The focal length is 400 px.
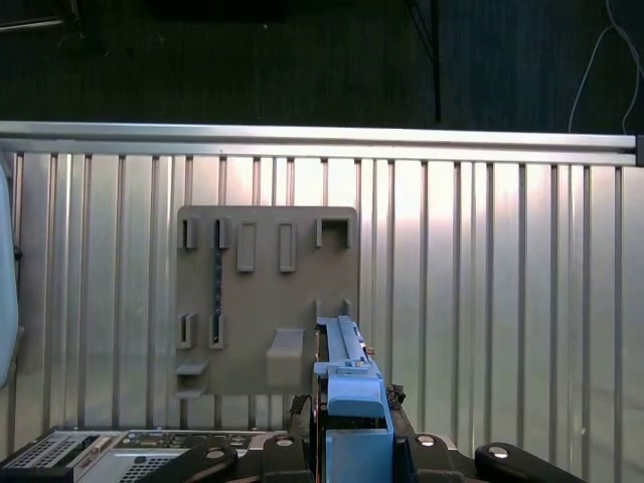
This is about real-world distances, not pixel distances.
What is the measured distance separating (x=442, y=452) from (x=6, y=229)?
49.0 cm

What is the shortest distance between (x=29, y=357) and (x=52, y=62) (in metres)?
1.209

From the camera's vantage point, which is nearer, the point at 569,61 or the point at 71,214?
the point at 71,214

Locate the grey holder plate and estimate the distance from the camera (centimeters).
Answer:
(267,303), 45.4 centimeters

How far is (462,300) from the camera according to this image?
0.470 meters

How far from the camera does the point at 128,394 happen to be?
0.458 metres

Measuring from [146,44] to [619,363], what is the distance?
1464mm

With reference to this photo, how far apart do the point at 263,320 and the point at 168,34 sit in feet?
3.973

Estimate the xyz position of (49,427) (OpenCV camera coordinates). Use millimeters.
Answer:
(-314, 209, 454)

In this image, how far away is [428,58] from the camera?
130.0 cm

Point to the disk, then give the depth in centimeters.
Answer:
[347,377], 13.7 centimeters

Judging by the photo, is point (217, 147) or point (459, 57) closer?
point (217, 147)

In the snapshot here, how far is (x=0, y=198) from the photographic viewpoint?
0.418 m

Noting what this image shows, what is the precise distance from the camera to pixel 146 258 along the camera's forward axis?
1.513 feet

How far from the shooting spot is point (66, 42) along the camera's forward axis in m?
1.271

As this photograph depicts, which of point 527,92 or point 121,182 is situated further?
point 527,92

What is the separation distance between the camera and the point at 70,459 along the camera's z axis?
1.252 ft

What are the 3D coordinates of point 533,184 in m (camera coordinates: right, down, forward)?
(0.254, -0.074, 0.475)

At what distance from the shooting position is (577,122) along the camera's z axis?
4.321ft
